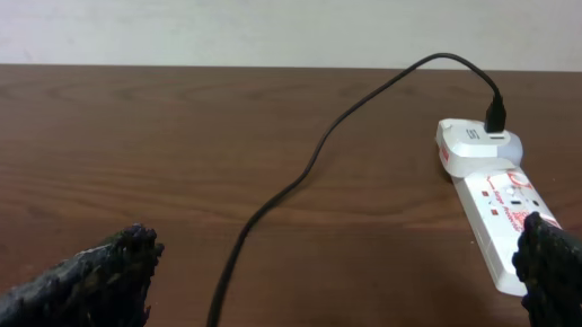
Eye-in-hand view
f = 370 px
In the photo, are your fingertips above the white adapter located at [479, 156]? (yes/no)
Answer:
No
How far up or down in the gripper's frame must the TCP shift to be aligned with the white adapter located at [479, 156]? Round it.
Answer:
Down by 9 centimetres
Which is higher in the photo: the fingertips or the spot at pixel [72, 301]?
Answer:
The fingertips
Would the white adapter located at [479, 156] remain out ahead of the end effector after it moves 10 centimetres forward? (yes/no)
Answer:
Yes
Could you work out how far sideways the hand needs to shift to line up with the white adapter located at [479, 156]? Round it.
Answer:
Right by 14 centimetres
